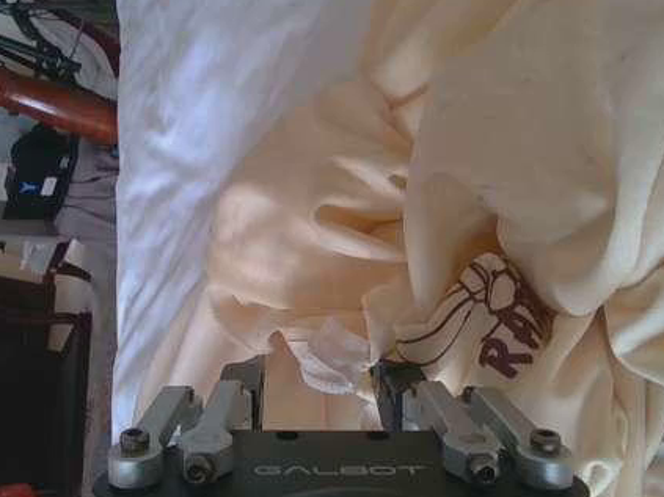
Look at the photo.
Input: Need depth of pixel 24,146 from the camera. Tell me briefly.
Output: Maybe 2603 millimetres.
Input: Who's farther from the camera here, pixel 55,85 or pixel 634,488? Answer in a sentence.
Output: Pixel 55,85 is the farther one.
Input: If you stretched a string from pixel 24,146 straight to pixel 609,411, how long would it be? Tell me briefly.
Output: Approximately 2865 millimetres.
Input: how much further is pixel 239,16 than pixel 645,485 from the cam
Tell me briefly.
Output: By about 352 millimetres.
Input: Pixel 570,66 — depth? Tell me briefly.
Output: Approximately 159 millimetres.
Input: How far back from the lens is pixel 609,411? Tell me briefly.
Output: About 167 millimetres from the camera.
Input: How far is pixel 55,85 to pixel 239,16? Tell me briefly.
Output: Estimated: 888 millimetres.
